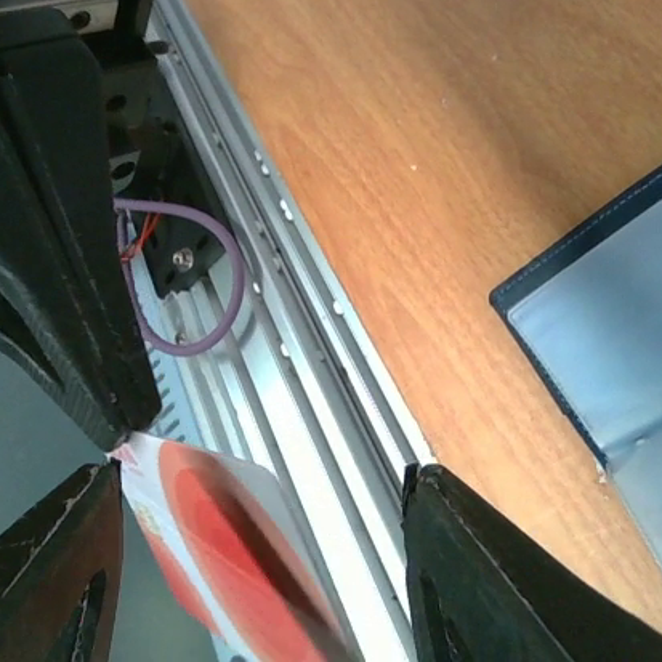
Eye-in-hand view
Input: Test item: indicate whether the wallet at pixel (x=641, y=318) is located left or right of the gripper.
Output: right
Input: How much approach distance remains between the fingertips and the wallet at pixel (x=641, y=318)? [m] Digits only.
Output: 0.121
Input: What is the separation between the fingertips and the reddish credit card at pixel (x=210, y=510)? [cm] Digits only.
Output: 1.2
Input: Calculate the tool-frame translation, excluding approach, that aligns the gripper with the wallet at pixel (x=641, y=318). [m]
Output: right: 0.133 and down: 0.038
